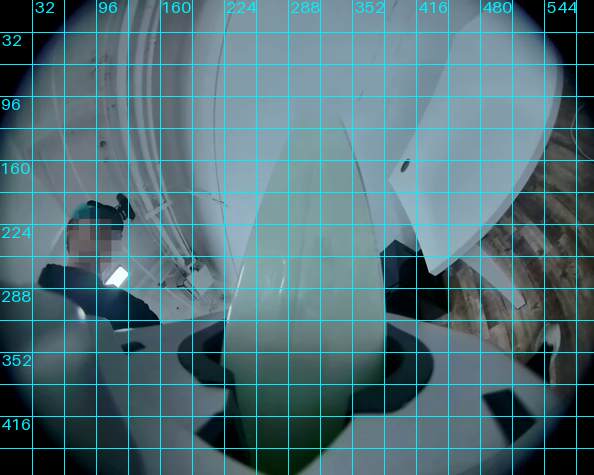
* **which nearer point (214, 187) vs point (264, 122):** point (264, 122)
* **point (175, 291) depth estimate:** 2228 millimetres
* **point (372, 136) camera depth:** 656 millimetres
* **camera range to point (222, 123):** 864 millimetres
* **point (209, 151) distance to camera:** 1072 millimetres
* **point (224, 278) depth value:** 3397 millimetres
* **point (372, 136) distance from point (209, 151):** 1347 millimetres
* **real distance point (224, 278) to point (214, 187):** 2776 millimetres
